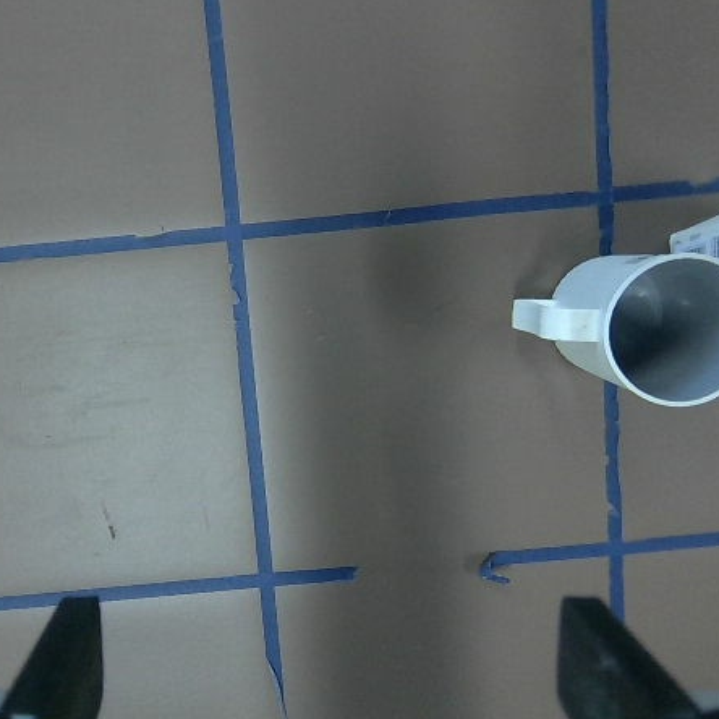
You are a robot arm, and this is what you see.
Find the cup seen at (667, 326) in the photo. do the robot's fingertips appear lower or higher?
The robot's fingertips are lower in the photo.
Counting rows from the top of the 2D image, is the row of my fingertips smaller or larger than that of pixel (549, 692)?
The row number is smaller for the fingertips.
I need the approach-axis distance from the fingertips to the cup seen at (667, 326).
32.7 cm or so.
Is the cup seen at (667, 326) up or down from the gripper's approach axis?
It's up in the gripper's frame.
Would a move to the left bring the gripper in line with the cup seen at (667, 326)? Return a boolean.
false
